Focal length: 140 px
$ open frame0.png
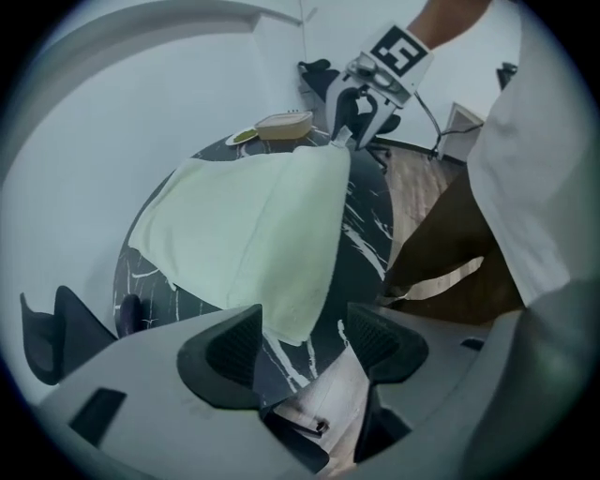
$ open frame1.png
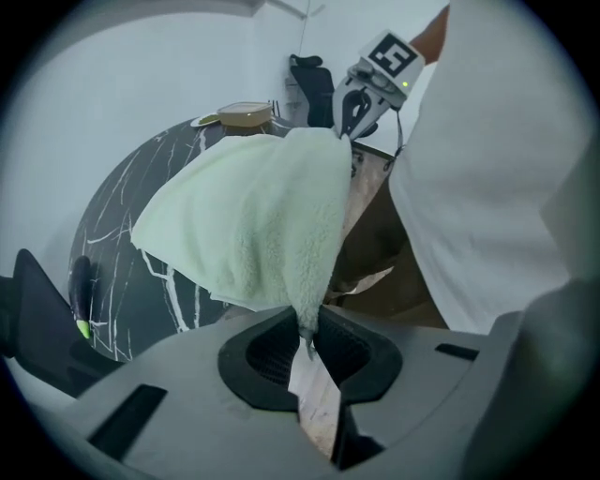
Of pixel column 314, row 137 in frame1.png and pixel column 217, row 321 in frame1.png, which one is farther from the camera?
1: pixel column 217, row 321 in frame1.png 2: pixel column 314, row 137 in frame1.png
2
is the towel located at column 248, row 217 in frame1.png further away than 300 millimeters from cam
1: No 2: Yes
1
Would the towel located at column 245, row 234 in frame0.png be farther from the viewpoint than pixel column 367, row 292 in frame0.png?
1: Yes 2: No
1
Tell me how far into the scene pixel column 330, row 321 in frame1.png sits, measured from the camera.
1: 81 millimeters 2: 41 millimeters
1
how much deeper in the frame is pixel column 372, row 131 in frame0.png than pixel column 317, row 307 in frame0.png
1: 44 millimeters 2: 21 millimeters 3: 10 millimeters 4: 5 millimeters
1
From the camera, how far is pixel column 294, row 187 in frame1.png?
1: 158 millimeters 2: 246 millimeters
1
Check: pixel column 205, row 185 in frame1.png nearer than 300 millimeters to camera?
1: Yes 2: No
1
